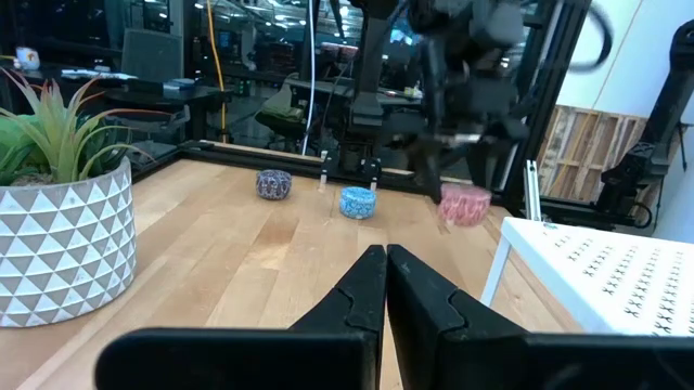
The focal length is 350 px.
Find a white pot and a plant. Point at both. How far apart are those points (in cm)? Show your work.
White pot: pixel (66, 221), depth ≈ 27.4 cm
Plant: pixel (61, 137), depth ≈ 27.5 cm
Offset in the image plane ≈ 6.7 cm
Depth offset = 27.5 − 27.4 = 0.1 cm
Distance = √(offset in the image plane² + depth offset²) = √(6.7² + 0.1²) = 6.7 cm
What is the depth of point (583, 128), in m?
3.301
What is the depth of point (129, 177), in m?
0.336
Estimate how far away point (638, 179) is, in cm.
74.0
